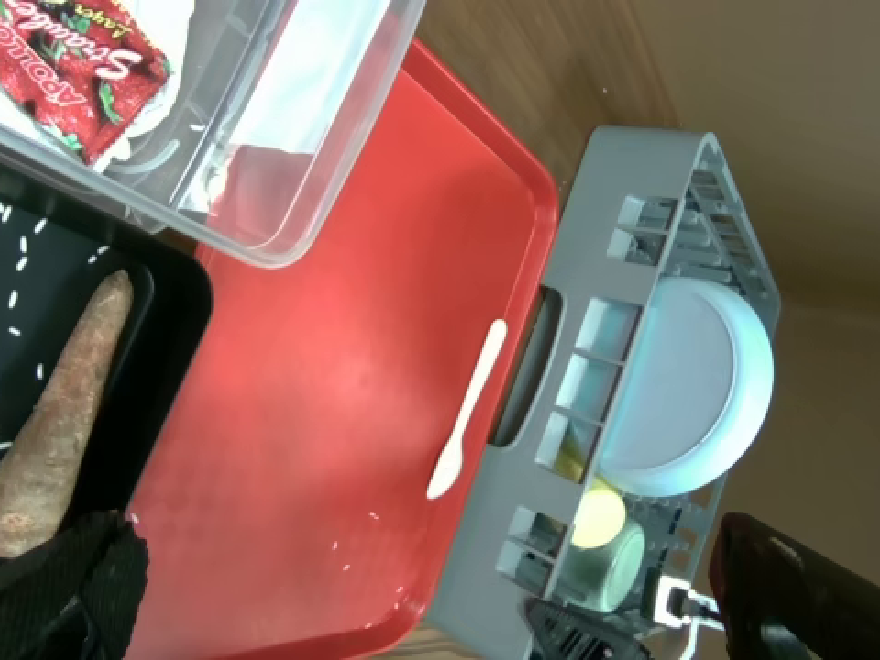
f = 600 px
Q1. Straight-line distance, gripper fingertips to the wrapper near (61, 63)?
A1. around 22.2 cm

Q2. Ignoring left-right and up-down, how far ahead of the fingers along the gripper's axis is the spoon near (464, 411)?
A2. around 34.0 cm

Q3. Tell me whether the spoon near (464, 411) is left or right of the end effector.
A3. right

Q4. Does the stick near (57, 422) lie left or right of the jaws?
A4. left

Q5. How far ahead of your fingertips is the stick near (57, 422), counting only the way the gripper faces?
A5. around 13.3 cm

